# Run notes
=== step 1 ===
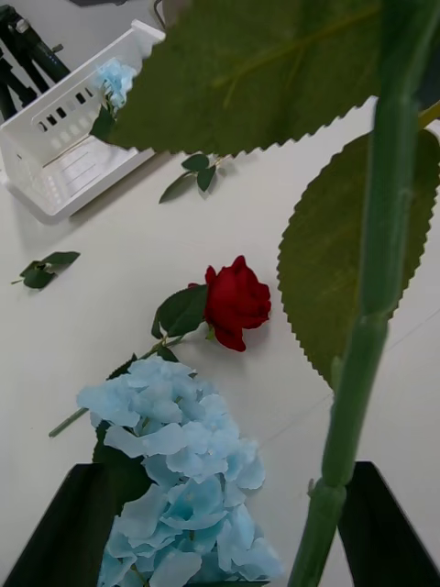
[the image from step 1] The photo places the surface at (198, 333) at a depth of 42.7 cm.
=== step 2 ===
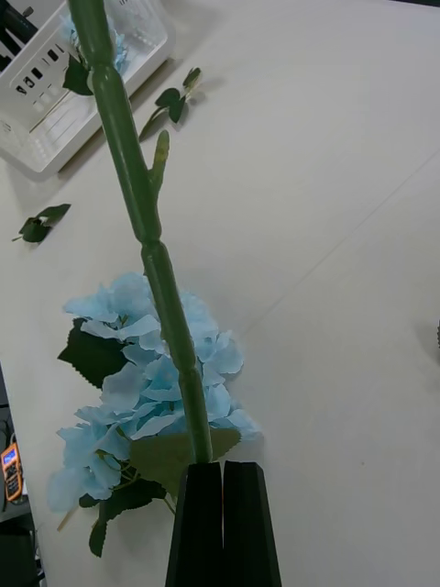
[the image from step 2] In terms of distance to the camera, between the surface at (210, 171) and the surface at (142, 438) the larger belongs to the surface at (210, 171).
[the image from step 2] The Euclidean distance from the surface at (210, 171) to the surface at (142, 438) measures 34.8 cm.
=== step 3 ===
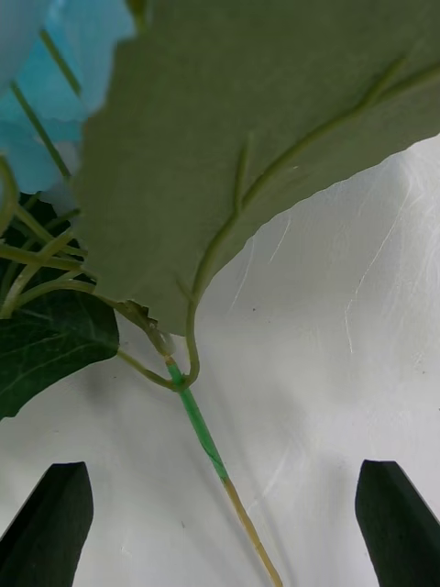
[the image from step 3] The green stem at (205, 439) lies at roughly 12.3 cm from the camera.
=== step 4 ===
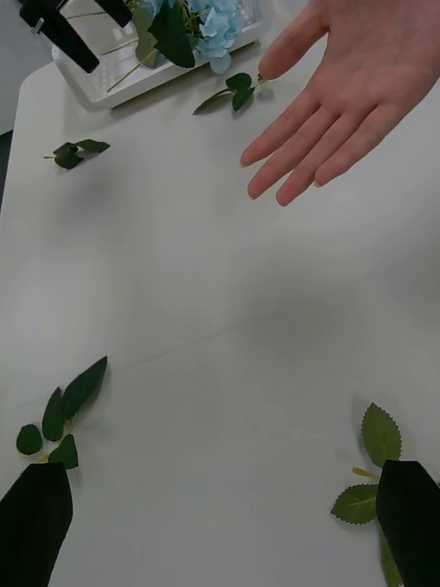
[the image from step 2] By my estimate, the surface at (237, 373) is 34.7 cm from the camera.
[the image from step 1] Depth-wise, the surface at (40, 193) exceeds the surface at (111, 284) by 12.3 cm.
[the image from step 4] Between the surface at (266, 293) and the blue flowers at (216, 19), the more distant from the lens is the blue flowers at (216, 19).
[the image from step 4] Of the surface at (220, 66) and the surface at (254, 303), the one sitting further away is the surface at (220, 66).
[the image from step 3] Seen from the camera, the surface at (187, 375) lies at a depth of 12.0 cm.
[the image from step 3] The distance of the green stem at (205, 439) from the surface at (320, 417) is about 4.0 cm.
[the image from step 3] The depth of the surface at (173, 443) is 12.4 cm.
